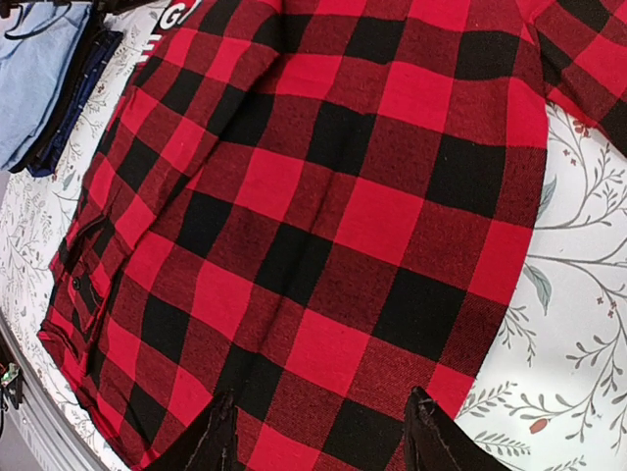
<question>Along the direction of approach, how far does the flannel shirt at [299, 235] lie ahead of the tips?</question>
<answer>0.113 meters</answer>
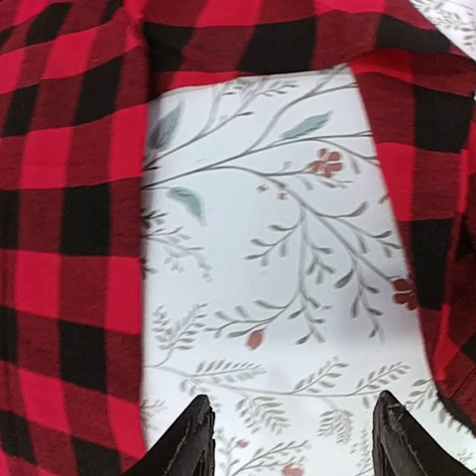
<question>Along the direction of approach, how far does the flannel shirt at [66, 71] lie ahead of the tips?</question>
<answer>0.150 meters</answer>
